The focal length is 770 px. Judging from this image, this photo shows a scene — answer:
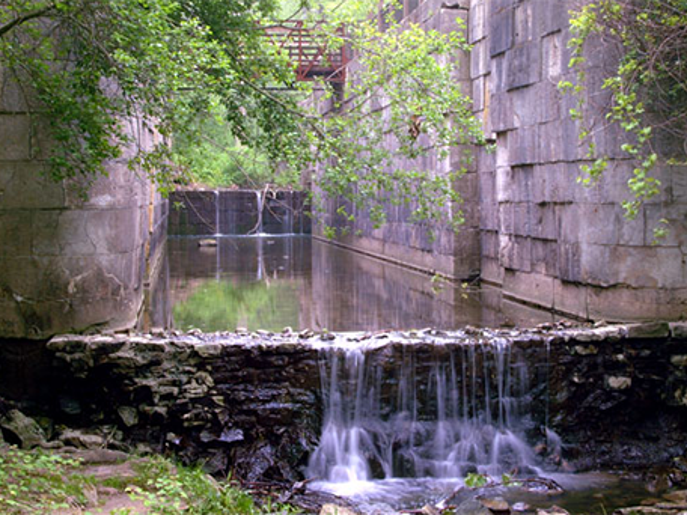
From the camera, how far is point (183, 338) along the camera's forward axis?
747 cm

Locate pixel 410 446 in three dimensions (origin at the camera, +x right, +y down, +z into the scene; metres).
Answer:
(0.62, 1.76, 7.17)

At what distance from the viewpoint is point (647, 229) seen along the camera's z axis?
829 centimetres

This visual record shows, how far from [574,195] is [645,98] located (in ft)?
5.51

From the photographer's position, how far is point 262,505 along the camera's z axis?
5565 millimetres

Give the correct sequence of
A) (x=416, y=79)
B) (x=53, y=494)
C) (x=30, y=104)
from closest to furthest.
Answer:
1. (x=53, y=494)
2. (x=30, y=104)
3. (x=416, y=79)

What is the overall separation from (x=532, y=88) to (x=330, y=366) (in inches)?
207

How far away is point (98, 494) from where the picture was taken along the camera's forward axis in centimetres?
486

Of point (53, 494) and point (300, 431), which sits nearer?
point (53, 494)

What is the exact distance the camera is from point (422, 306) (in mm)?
11265

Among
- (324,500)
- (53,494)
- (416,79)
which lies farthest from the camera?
(416,79)

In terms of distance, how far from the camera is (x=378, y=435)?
7208 mm

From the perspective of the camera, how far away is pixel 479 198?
14.0m

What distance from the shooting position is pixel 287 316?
10194 mm

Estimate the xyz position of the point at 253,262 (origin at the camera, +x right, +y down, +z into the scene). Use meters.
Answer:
(-2.05, 0.12, 17.73)

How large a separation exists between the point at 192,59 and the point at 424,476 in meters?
4.19

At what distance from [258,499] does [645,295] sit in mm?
4812

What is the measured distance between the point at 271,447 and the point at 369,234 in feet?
43.8

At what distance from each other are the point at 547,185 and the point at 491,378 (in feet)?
11.8

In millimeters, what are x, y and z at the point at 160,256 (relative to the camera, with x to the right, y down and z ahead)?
(-4288, -17, 18262)

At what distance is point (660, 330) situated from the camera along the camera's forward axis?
7695 mm

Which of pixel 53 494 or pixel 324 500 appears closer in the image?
pixel 53 494

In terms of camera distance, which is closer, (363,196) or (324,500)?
(324,500)
